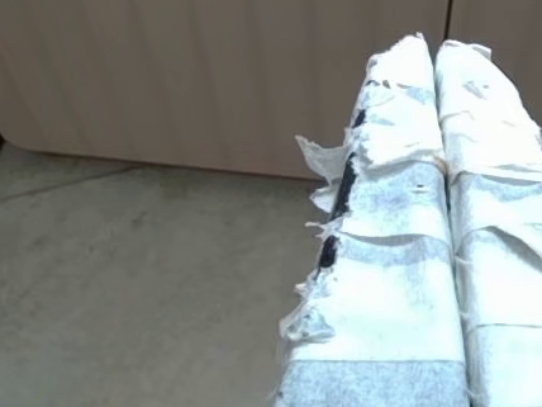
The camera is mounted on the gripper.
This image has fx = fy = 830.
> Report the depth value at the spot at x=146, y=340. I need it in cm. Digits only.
80.8
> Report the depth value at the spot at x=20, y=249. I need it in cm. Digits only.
87.1
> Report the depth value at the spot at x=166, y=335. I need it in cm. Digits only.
80.9
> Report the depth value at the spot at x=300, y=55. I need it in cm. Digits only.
65.4
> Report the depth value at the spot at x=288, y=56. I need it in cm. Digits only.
66.0
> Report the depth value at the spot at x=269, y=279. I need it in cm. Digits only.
82.9
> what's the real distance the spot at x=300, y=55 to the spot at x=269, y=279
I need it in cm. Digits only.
26.0
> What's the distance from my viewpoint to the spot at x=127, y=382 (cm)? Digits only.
79.0
